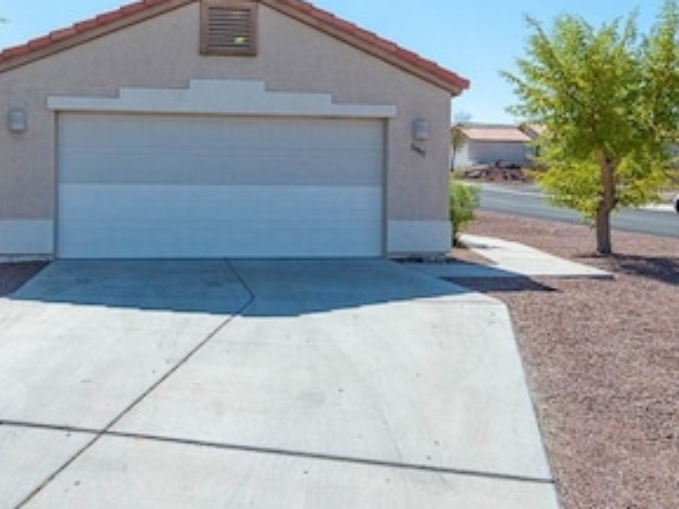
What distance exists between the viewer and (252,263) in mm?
12002

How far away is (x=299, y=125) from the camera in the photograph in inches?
494

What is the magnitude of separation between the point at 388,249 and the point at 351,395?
24.1 feet

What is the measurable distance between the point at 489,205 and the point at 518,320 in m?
27.3

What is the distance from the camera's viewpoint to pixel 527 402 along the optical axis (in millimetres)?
5864

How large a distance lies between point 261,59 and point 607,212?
8.18 m

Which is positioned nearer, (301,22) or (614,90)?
(301,22)

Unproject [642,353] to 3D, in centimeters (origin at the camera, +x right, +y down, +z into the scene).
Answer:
(276, 88, 732)

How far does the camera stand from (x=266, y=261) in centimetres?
1233

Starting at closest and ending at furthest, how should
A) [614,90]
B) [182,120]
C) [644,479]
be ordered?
[644,479]
[182,120]
[614,90]

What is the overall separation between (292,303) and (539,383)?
3.34m

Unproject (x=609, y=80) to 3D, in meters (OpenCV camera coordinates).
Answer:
(5.01, -3.28, 14.52)

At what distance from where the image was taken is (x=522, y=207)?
34.0 metres

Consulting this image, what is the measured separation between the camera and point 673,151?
15.8 meters

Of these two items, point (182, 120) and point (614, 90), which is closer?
point (182, 120)

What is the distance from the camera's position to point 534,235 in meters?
20.2

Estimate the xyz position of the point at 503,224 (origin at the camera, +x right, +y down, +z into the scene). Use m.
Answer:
(4.99, -1.00, 23.88)

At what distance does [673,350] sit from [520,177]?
53.9 meters

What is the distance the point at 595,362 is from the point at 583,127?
8.92 metres

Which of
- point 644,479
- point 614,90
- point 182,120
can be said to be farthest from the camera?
point 614,90

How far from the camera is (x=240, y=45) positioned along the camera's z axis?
12001 mm

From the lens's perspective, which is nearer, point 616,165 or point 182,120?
point 182,120

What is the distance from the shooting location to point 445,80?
12.8 m
